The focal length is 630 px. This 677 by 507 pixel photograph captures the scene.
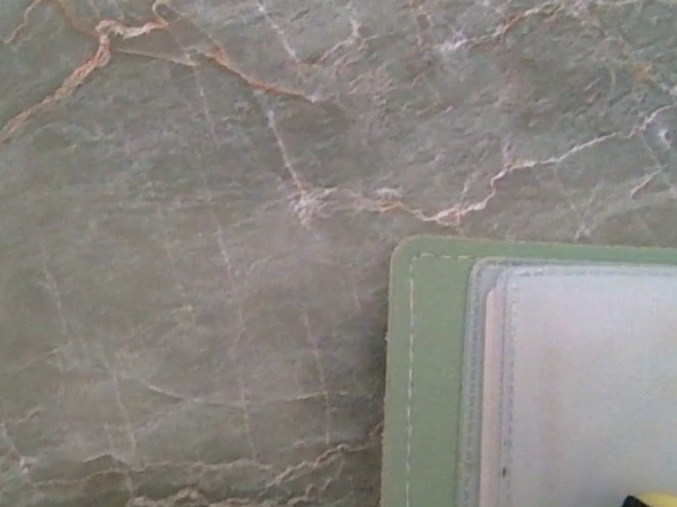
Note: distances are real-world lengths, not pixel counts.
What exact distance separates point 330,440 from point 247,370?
1.9 cm

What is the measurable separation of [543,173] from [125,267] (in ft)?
0.255

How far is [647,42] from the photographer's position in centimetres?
11.8

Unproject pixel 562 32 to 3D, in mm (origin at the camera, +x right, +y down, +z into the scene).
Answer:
(40, -40, 120)

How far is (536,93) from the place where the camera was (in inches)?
4.63

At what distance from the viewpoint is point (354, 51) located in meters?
0.121

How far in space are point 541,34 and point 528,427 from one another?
71 millimetres

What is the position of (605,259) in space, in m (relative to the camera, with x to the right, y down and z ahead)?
(0.046, 0.001, 0.111)

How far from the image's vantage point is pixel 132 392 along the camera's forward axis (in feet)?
0.365

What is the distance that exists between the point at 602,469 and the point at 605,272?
31mm

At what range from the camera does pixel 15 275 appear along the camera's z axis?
117 millimetres

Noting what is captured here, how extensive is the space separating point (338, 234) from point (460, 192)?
0.023 metres

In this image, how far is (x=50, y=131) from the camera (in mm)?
122

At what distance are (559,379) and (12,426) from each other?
9.7 cm

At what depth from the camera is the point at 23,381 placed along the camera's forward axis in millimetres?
113

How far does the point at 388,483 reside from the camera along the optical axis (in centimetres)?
10.6

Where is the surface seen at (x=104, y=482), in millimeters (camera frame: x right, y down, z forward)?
(-42, 41, 109)

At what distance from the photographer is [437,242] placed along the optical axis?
0.113 metres
